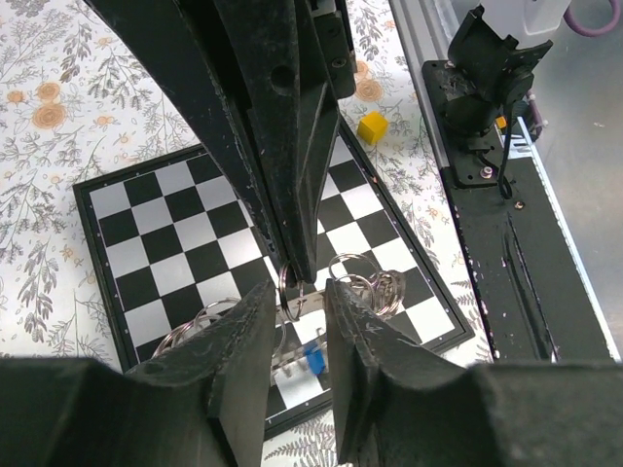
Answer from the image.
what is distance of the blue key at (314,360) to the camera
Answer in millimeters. 386
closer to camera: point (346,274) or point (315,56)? point (315,56)
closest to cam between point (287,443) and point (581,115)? point (287,443)
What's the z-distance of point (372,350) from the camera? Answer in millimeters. 84
